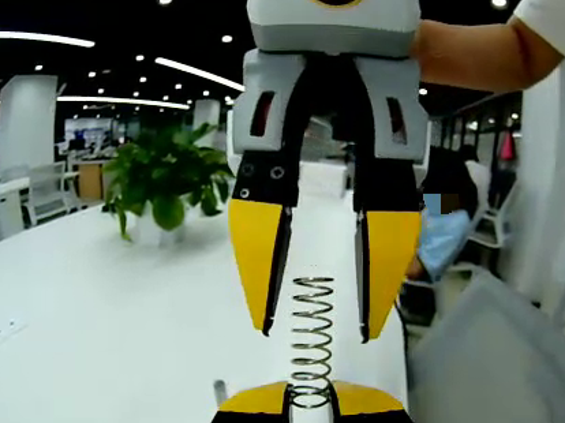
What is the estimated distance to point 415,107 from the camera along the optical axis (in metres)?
0.12

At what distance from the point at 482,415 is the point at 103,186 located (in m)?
5.00

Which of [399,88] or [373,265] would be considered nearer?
[373,265]

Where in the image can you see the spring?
(315, 329)

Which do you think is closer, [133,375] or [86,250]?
[133,375]

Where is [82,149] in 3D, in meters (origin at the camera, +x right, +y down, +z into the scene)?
(-4.361, -1.490, 5.126)

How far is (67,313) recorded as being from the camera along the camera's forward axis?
37.5cm

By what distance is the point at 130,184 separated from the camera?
0.61m

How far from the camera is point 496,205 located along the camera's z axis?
7.038 feet

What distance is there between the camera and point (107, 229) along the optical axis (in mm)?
801

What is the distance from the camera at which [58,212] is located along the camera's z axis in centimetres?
228.9

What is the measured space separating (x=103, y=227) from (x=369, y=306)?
3.160ft

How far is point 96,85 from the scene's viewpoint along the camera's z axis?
496.2 cm

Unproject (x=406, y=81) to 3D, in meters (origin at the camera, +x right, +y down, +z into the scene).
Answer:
(0.058, -0.065, 0.122)

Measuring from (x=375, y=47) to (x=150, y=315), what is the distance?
458mm

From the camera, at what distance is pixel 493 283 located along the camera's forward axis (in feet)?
0.89

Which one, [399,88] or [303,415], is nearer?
[399,88]

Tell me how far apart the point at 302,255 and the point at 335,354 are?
1.156 feet
